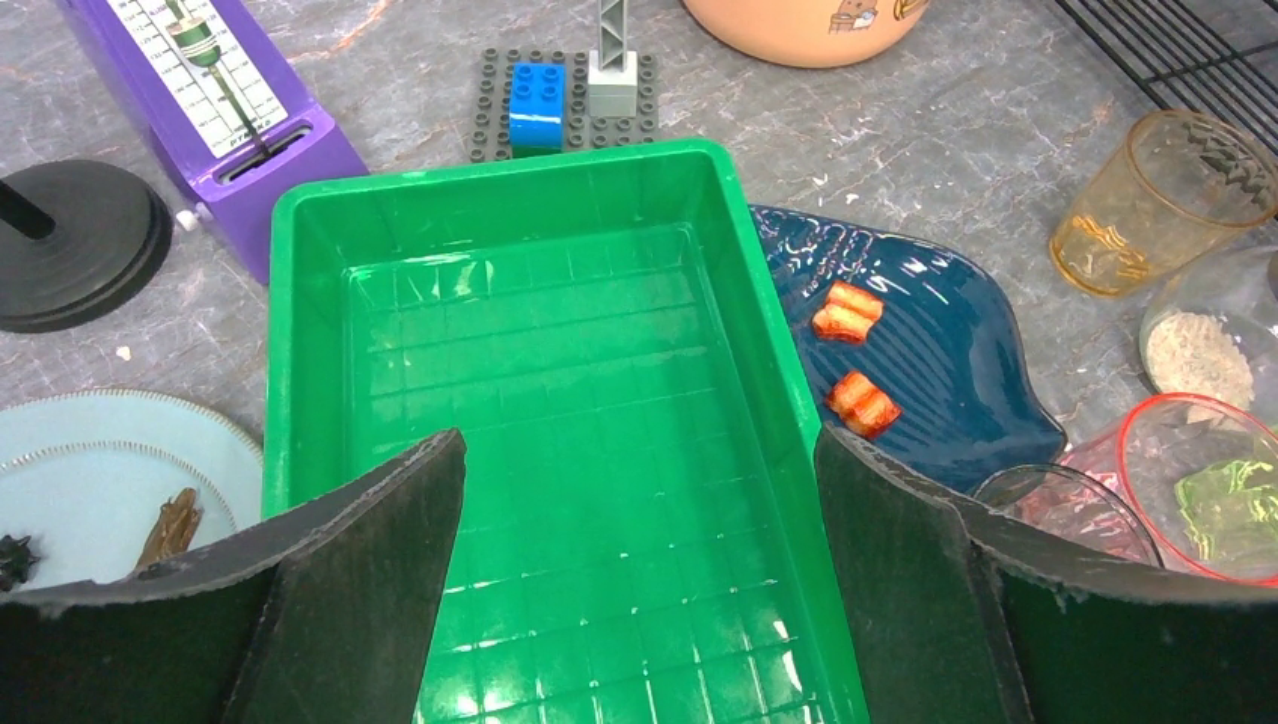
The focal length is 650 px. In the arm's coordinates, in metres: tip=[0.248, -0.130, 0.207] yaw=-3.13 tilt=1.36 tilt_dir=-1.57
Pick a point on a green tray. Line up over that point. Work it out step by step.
Green tray: at (525, 302)
Going straight down, the gripper lands at: (621, 587)
Gap right in the image ~ -0.061 m
Gap up in the image ~ 0.160 m
Image right, in the arm's axes = (cos(yaw), sin(yaw)) = (cos(-3.13), sin(-3.13)) = (-1.000, -0.012)
Image up, in the arm's axes = (-sin(yaw), cos(yaw)) = (0.012, -1.000)
Move = gap right * image right + gap up * image up = -0.061 * (-1.000, -0.012) + 0.160 * (0.012, -1.000) = (0.063, -0.159) m
New position = tip + move = (0.248, -0.130) + (0.063, -0.159) = (0.311, -0.289) m
Distance to move = sqrt(0.063**2 + (-0.159)**2) = 0.171 m
Lined up before moving (within 0.02 m)? 0.171 >= 0.02, so no
